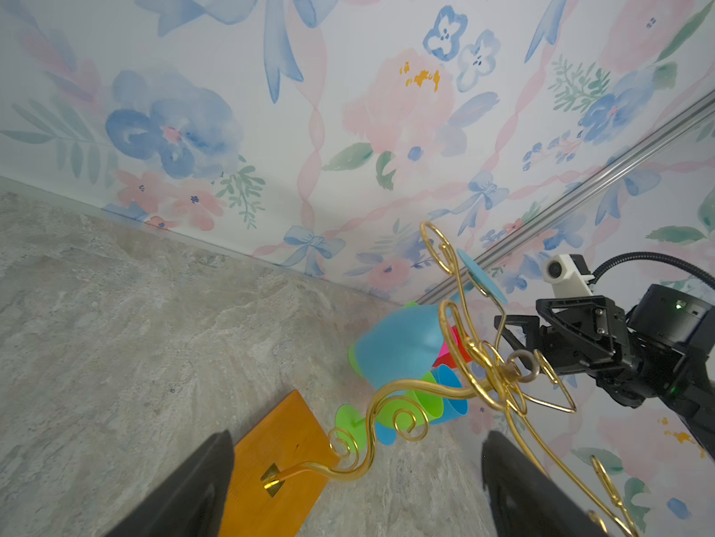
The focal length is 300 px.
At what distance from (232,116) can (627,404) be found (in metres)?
0.618

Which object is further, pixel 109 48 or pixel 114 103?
pixel 114 103

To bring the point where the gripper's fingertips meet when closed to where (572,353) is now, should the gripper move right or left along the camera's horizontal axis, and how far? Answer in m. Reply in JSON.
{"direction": "right", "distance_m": 0.254}

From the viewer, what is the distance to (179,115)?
0.382 meters

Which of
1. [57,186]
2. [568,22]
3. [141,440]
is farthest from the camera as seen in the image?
[568,22]

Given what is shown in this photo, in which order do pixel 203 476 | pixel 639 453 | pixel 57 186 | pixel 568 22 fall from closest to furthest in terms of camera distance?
pixel 203 476
pixel 57 186
pixel 568 22
pixel 639 453

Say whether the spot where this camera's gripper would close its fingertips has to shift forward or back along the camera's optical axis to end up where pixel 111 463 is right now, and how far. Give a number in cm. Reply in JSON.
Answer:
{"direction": "forward", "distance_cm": 19.0}

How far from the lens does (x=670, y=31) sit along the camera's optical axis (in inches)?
20.58

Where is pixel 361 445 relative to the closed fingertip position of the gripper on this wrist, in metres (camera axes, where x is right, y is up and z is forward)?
(0.008, -0.236, 0.425)

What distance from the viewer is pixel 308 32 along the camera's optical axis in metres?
0.364

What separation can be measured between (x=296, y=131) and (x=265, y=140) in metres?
0.047

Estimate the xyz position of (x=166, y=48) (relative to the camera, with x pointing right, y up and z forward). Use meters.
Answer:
(-0.207, 0.222, 0.331)

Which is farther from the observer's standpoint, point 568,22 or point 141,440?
point 568,22

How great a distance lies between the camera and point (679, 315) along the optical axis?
0.346m

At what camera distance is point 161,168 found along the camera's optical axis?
422mm

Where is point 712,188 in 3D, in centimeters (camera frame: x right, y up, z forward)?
(75.0, 15.7, 64.1)

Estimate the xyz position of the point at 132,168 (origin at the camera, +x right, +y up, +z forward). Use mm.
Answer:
(-305, 126, 410)

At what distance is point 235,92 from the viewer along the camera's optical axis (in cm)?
38.4

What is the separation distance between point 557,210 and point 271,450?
853 mm

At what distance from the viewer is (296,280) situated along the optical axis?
0.638 metres

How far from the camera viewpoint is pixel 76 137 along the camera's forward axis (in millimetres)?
362

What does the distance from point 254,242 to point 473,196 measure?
0.491 metres

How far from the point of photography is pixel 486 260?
0.904m

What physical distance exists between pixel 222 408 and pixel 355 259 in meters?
0.429

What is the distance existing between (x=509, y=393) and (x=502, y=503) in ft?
0.546

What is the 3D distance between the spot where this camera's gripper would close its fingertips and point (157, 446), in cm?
33.2

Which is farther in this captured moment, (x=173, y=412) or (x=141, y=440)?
(x=173, y=412)
